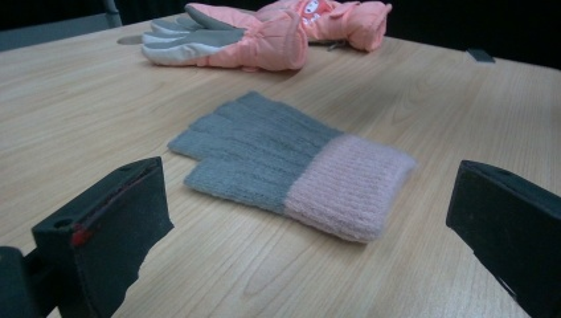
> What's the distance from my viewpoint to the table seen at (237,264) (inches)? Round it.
Roughly 6 inches.
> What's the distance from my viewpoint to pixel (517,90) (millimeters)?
Roughly 298 millimeters.
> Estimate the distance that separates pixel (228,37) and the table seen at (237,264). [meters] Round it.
Roughly 0.26 meters.
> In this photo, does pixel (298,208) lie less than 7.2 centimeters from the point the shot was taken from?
No.
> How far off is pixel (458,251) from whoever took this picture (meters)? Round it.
Roughly 0.15 meters.
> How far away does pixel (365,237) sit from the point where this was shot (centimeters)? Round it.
Roughly 14 centimeters.
